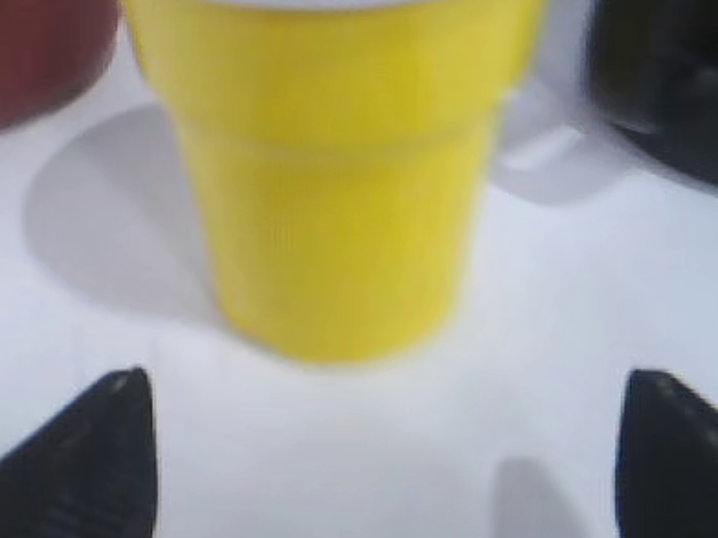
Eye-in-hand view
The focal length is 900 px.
So how far away from us is point (133, 19) in this picture?
Answer: Roughly 11.3 cm
Give the pixel coordinates of any cup. Answer "None" if you can't see it.
Answer: (335, 133)
What's the distance from my viewpoint to point (595, 426)?
Answer: Roughly 14.6 cm
